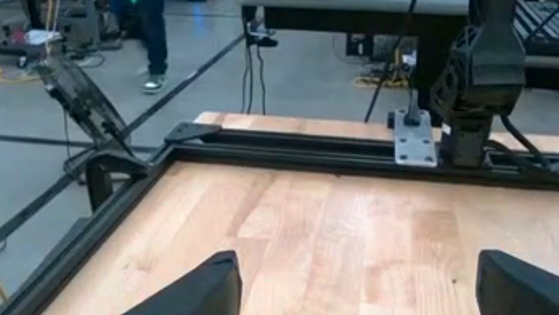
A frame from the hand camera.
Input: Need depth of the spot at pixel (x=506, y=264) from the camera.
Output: 9.3 cm
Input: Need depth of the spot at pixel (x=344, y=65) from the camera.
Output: 397.8 cm
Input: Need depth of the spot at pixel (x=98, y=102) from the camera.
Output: 231.5 cm
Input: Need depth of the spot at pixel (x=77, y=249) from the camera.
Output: 48.1 cm
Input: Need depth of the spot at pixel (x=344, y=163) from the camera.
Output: 64.2 cm
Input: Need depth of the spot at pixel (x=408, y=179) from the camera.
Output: 62.7 cm
